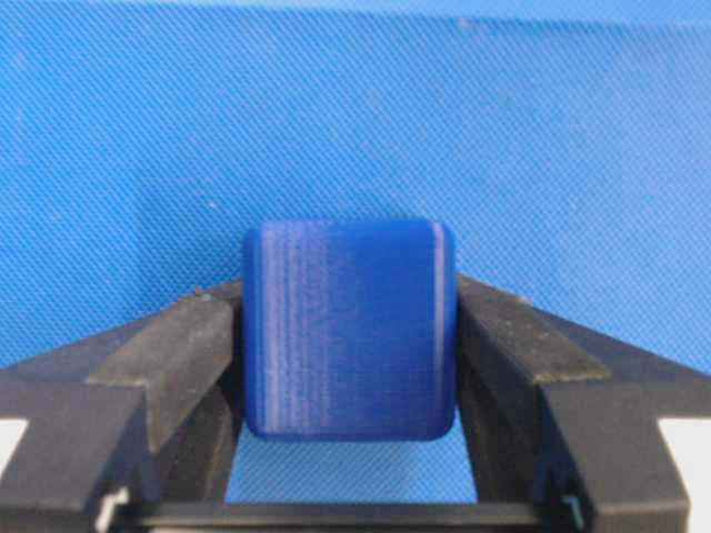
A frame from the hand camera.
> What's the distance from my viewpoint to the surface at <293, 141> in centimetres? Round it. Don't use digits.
Seventeen centimetres
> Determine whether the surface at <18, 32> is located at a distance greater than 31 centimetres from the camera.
No
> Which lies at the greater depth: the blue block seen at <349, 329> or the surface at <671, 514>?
The blue block seen at <349, 329>
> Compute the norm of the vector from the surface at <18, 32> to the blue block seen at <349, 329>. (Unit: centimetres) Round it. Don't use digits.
Ten centimetres
